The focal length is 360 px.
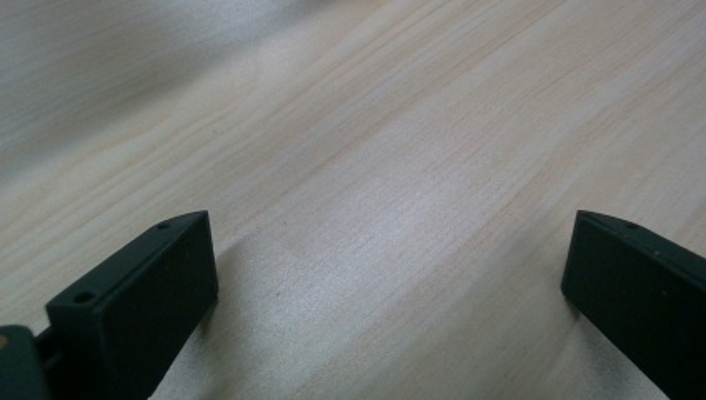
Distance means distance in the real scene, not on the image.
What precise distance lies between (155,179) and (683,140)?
20.0 centimetres

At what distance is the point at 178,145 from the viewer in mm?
138

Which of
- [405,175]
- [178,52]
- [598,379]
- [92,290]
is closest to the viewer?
[92,290]

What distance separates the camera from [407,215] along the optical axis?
125 millimetres

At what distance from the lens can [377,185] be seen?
0.427 ft

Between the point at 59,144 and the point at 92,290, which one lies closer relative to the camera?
the point at 92,290

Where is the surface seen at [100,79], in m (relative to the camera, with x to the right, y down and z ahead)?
(-0.106, -0.051, 0.152)

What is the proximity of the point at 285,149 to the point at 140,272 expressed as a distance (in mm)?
79

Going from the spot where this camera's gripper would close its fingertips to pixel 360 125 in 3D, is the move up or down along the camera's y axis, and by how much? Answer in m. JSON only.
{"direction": "up", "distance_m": 0.036}

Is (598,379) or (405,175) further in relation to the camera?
(405,175)

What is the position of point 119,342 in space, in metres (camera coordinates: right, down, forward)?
(-0.039, 0.024, 0.060)

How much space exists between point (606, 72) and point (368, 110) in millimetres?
106

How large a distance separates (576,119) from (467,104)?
0.044 meters

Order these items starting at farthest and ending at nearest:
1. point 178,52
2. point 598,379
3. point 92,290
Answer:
point 178,52, point 598,379, point 92,290

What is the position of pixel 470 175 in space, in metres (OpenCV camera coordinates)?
(0.044, -0.009, 0.132)

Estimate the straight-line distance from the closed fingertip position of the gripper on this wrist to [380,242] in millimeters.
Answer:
11

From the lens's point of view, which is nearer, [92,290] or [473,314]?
[92,290]

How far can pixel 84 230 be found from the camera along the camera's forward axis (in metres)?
0.123

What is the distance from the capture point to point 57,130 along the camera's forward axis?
5.51 inches

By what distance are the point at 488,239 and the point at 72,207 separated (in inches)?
5.72

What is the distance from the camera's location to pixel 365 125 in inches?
5.60

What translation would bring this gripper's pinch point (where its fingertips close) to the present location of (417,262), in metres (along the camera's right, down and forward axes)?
(0.011, 0.014, 0.004)

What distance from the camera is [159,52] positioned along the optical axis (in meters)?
0.159

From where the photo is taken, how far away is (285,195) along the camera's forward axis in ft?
0.421

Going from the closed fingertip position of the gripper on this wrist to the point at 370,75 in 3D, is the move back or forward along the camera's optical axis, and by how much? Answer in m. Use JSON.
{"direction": "forward", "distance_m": 0.042}

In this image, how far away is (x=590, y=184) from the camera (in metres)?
0.129

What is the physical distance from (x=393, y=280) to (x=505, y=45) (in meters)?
0.121
